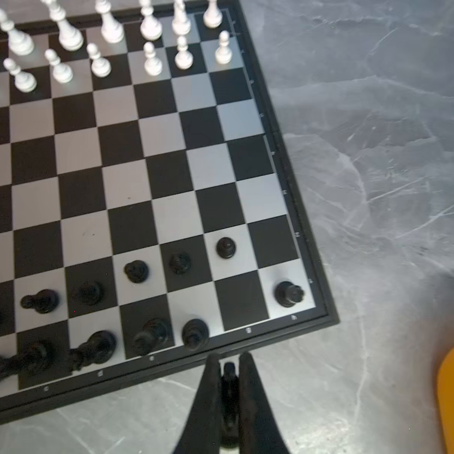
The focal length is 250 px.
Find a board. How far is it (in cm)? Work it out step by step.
Pixel: (81, 188)
Endpoints: (12, 53), (110, 390)
Span in the image = sqrt((110 - 12)**2 + (390 - 53)**2) = 351 px
Physical span ~ 28.9 cm
Distance from the camera = focal length * physical span / span in the image = 250 * 28.9 / 351 = 20.6 cm
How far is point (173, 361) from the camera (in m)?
0.18
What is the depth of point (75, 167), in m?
0.21
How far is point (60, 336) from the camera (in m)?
0.18
